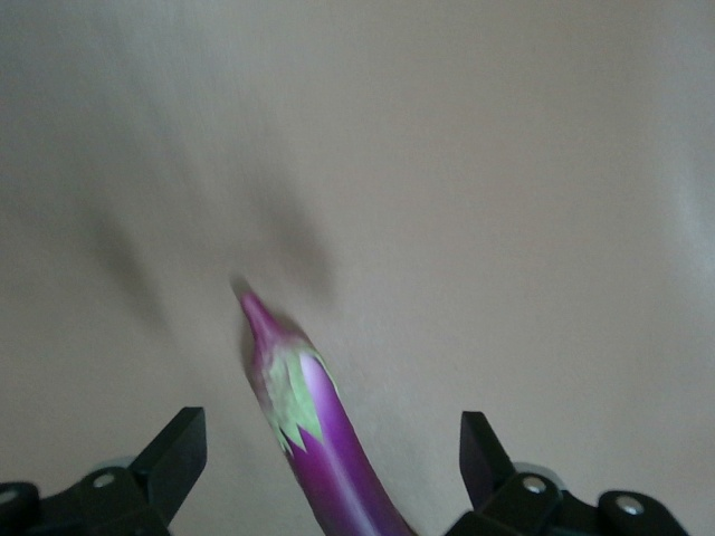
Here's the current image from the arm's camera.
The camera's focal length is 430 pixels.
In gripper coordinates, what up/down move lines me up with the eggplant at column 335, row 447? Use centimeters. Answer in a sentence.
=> The TCP, moving up or down in the gripper frame to center on the eggplant at column 335, row 447, needs to go 2.6 centimeters down.
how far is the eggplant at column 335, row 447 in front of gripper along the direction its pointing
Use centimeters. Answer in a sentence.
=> The forward offset of the eggplant at column 335, row 447 from the gripper's fingertips along the tool axis is 4.3 centimeters.
